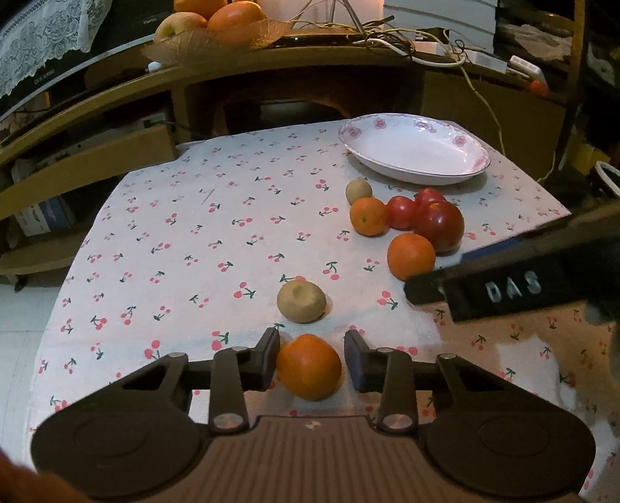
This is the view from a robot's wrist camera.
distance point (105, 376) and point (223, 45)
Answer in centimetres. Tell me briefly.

39.6cm

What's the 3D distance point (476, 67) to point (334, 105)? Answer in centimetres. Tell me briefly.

Roughly 29.0cm.

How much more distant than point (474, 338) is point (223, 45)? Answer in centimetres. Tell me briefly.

by 12.7cm

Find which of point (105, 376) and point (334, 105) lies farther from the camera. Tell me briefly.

Point (334, 105).

